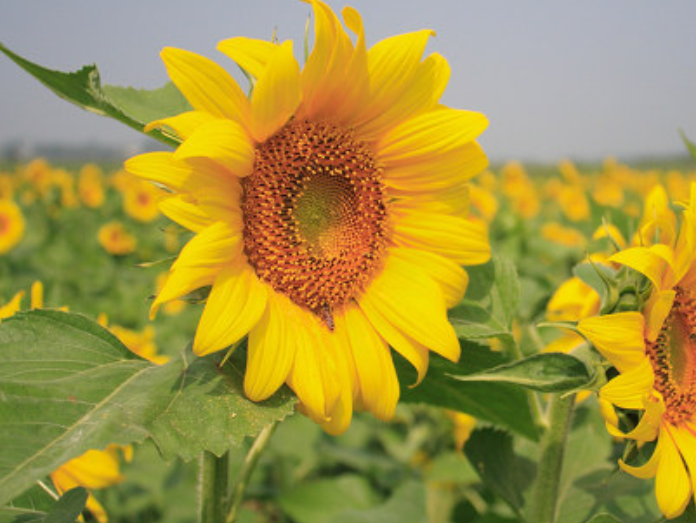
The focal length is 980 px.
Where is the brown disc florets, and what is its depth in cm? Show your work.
Pixel: (315, 216)
Opposite edges: (306, 122), (328, 327)
Size in the image = √((328 − 306)² + (327 − 122)²) = 206 px
Actual size ≈ 10.1 cm
Distance from the camera = focal length × actual size ÷ size in the image = 980 × 10.1 ÷ 206 = 48.0 cm
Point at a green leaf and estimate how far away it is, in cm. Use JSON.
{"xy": [105, 94], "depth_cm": 44.2}
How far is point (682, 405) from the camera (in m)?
0.486
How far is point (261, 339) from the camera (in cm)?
42.3
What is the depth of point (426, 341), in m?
0.449
